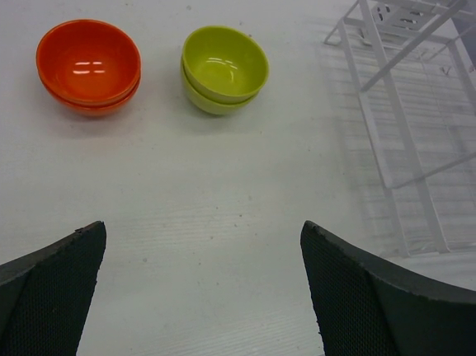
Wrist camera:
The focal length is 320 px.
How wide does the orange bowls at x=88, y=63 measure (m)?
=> 0.113 metres.
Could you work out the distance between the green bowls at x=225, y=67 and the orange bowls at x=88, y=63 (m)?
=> 0.182 metres.
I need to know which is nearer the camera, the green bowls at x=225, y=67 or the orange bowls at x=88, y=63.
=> The orange bowls.
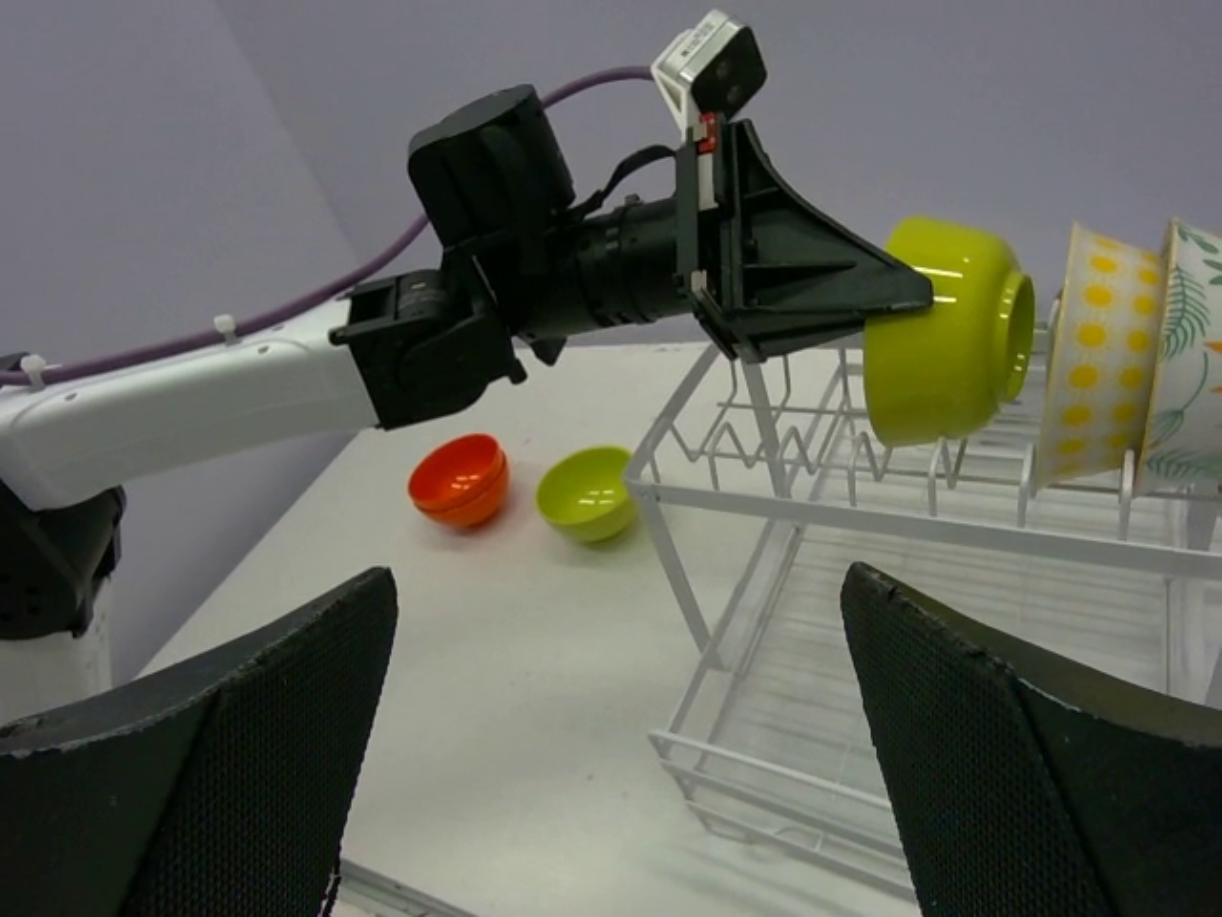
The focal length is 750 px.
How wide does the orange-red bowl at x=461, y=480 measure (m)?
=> 0.104 metres.
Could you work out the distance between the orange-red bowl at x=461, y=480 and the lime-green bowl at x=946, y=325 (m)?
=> 0.633 metres.
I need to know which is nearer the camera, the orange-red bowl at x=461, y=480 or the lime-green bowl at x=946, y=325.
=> The lime-green bowl.
